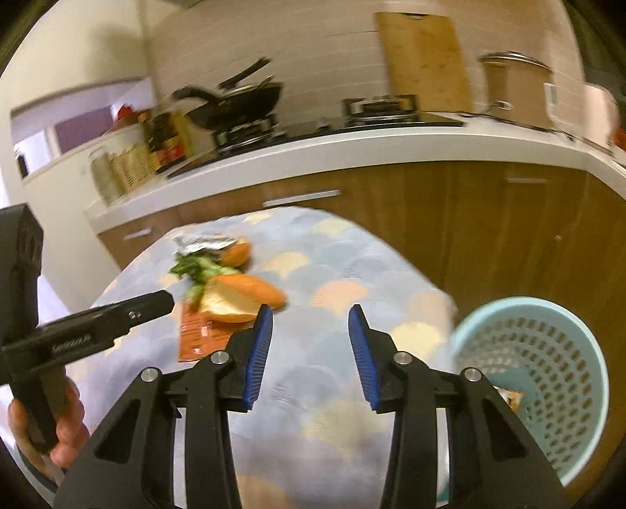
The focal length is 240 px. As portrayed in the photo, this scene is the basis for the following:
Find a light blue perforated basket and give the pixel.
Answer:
(548, 352)

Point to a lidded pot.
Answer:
(517, 86)

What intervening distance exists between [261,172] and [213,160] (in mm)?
179

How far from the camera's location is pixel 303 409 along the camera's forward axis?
162mm

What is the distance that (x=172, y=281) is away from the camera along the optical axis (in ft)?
1.095

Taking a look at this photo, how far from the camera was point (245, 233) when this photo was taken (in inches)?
15.54

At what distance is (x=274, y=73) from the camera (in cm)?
74.4

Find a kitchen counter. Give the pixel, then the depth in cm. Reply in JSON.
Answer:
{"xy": [352, 153], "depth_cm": 37.9}

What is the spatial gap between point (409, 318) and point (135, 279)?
1.453 ft

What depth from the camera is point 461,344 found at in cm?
22.2

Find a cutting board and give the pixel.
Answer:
(423, 59)

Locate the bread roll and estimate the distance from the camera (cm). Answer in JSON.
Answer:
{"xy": [243, 298], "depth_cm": 23.3}

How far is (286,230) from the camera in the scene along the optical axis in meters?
0.373

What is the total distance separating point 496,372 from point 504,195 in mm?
353

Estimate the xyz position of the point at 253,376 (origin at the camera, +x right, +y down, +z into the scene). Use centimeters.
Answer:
(-2.0, 4.2, 7.5)

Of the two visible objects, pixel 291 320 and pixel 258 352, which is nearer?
pixel 258 352

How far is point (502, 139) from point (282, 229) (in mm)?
449

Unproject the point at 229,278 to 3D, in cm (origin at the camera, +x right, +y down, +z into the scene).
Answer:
(-8.5, 2.3, 23.6)

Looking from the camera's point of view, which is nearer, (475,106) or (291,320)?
(291,320)

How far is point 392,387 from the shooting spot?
0.219ft

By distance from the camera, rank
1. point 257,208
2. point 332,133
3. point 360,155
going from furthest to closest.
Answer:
point 257,208, point 332,133, point 360,155

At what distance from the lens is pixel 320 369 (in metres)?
0.189

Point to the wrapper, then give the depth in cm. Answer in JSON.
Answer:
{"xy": [196, 333], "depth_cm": 23.3}
